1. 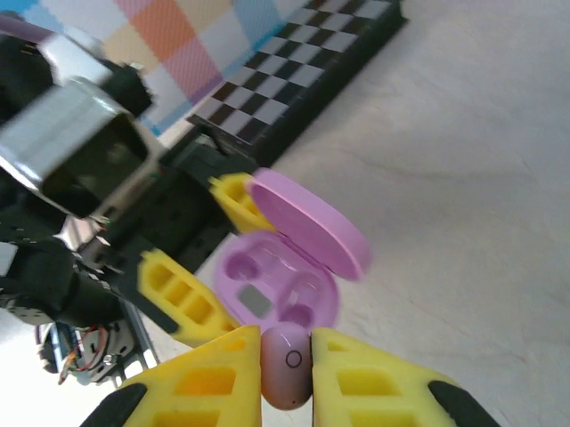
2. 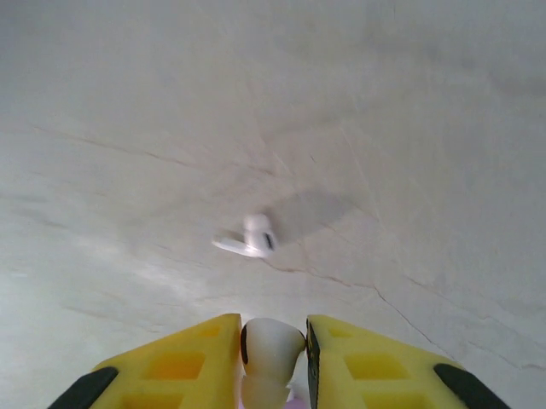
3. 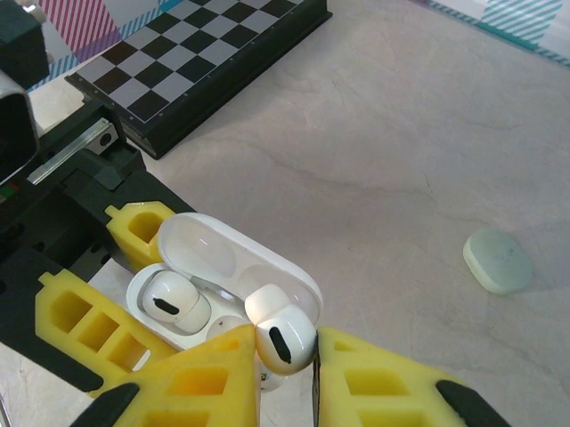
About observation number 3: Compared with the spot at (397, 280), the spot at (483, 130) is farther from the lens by 3.0 inches.
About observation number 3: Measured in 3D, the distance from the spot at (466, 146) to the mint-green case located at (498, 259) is 6.0 inches.
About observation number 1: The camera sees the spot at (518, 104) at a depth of 16.1 inches.
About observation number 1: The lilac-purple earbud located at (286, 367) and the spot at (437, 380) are 1.3 inches apart.
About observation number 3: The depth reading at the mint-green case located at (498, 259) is 11.8 inches.
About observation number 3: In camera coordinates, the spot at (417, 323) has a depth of 12.1 inches.
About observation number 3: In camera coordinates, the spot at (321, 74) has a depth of 18.8 inches.
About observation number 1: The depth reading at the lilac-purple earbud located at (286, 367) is 3.3 inches.
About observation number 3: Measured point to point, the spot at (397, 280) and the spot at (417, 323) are 1.6 inches apart.
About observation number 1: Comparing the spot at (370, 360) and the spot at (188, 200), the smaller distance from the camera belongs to the spot at (370, 360).
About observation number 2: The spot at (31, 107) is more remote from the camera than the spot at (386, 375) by 4.4 inches.
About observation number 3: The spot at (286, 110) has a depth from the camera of 17.7 inches.
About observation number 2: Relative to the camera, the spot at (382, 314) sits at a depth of 7.1 inches.
